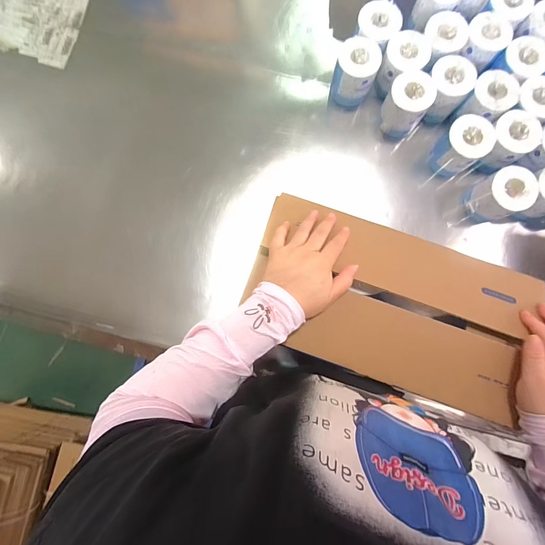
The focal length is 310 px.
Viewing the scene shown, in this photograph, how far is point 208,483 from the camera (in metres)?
0.19

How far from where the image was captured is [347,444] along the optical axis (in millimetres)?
230

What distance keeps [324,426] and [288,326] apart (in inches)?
5.98

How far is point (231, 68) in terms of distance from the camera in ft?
2.86

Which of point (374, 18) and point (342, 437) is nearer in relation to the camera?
point (342, 437)

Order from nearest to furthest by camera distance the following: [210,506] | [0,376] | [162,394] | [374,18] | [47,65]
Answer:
[210,506] → [162,394] → [374,18] → [47,65] → [0,376]

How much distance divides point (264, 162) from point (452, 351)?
60.8cm

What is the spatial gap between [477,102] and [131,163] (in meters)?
0.87

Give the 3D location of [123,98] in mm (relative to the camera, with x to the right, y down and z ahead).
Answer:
(-410, -477, 864)

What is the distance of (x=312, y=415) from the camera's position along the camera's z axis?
0.25 meters

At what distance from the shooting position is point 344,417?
255 millimetres

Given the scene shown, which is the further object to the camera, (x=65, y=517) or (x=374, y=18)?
(x=374, y=18)

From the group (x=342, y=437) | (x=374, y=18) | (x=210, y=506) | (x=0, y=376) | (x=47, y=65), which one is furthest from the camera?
(x=0, y=376)

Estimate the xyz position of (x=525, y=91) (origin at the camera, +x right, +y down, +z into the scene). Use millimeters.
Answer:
(578, -412, 717)

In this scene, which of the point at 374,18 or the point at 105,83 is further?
the point at 105,83

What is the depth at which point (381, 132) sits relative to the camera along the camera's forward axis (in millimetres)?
819

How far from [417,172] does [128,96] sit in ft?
2.69

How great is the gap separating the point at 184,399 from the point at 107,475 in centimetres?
14.2

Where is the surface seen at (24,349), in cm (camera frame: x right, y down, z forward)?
(-128.2, 39.6, 162.4)

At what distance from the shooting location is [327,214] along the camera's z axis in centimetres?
45.1

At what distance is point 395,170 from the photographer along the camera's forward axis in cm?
76.7

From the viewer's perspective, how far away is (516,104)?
2.340 ft

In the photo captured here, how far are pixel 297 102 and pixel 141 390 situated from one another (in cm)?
79.7
